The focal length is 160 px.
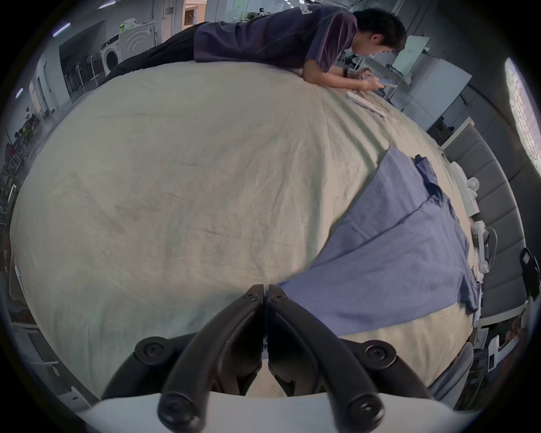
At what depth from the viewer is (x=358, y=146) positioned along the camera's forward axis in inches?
8.88

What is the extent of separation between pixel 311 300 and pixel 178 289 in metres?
0.106

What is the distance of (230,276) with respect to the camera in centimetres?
11.5

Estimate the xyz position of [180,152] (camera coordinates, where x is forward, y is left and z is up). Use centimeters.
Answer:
(15.1, 10.0, 7.2)

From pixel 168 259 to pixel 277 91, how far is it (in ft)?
1.097

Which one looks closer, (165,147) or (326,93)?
(165,147)

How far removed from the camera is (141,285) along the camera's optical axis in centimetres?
9.4

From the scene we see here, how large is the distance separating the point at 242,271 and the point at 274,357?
6.8cm

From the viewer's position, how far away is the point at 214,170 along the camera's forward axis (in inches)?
5.91

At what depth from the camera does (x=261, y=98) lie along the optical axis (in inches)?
9.04

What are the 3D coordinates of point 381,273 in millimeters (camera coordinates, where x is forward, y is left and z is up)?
(143, -123, -62)

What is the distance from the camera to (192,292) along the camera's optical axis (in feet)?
0.341

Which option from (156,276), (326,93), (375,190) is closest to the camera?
(156,276)

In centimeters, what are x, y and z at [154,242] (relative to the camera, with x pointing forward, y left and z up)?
(11.1, 9.8, -2.1)

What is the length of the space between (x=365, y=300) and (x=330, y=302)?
0.147 feet

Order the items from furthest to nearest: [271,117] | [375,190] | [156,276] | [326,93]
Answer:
[326,93], [271,117], [375,190], [156,276]

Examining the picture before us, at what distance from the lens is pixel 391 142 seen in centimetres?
28.5

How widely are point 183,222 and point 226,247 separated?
4.4 centimetres

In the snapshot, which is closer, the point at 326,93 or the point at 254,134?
the point at 254,134

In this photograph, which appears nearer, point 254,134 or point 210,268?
point 210,268

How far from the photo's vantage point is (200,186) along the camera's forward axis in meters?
0.140

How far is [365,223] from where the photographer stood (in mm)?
162

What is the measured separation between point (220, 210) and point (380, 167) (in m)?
0.244
